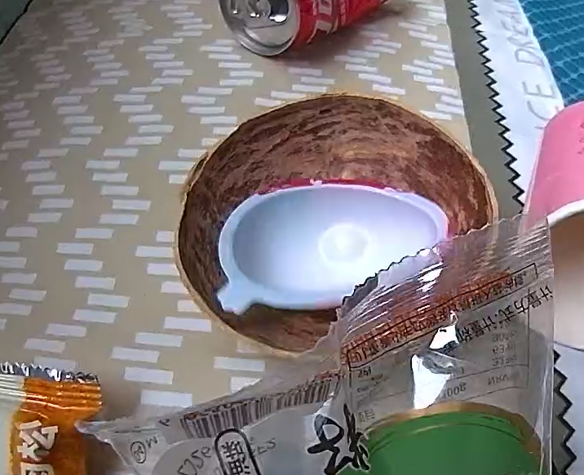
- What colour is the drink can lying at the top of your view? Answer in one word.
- Red
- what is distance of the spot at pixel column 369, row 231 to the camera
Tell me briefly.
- Looks like 16 cm.
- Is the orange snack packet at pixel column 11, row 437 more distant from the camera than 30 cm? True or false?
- false
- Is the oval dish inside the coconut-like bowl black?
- No, the oval dish inside the bowl is white.
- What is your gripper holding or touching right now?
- My gripper isn't visible in this view, so I can't tell whether it is holding or touching anything.
